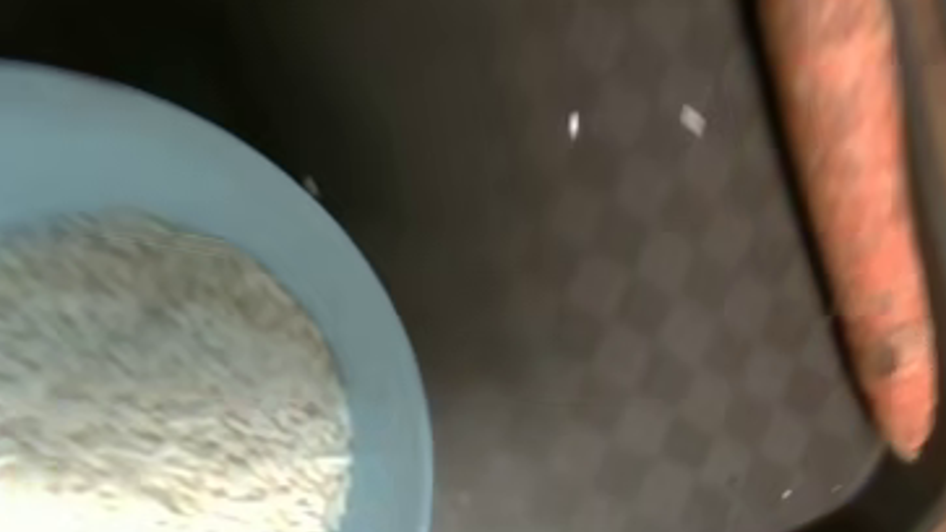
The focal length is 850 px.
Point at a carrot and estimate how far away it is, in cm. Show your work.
Pixel: (827, 16)
Edge pixels: (803, 191), (906, 175)
Size in the image = √((906 − 803)² + (191 − 175)²) = 104 px
Real size ≈ 2.3 cm
Distance = focal length × real size / size in the image = 850 × 2.3 / 104 = 18.8 cm
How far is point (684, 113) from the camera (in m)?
0.20
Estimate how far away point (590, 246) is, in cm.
19.2
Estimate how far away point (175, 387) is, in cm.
16.5
